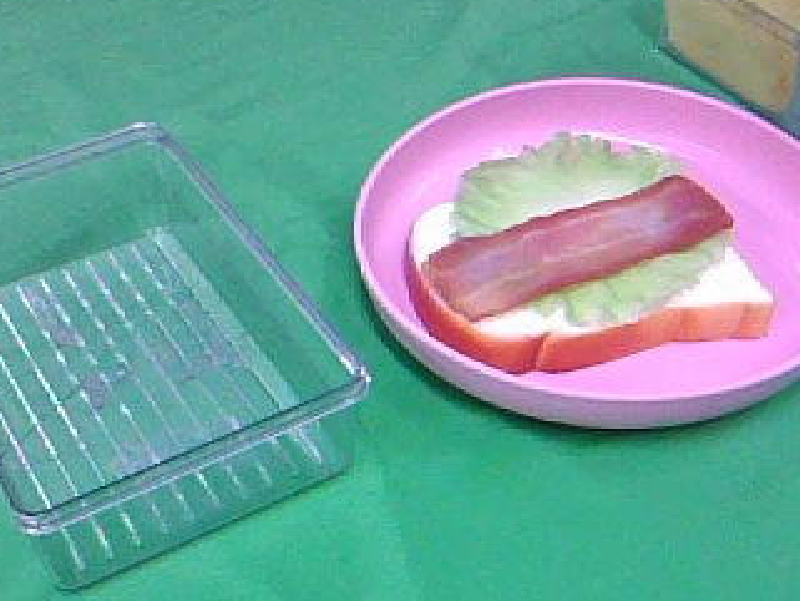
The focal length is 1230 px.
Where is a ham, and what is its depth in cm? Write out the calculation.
Location: (489, 273)
Edge pixels: (435, 290), (714, 197)
Apparent size = sqrt((714 - 435)^2 + (290 - 197)^2) = 294 px
Real size ≈ 12.7 cm
Depth = focal length * real size / apparent size = 1230 * 12.7 / 294 = 53.1 cm
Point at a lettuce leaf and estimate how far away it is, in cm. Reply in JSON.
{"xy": [579, 168], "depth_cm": 54.4}
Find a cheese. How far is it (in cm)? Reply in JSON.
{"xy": [733, 28], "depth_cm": 60.4}
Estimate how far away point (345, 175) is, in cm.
59.3
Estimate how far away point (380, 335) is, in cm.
51.9
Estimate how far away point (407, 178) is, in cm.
55.3
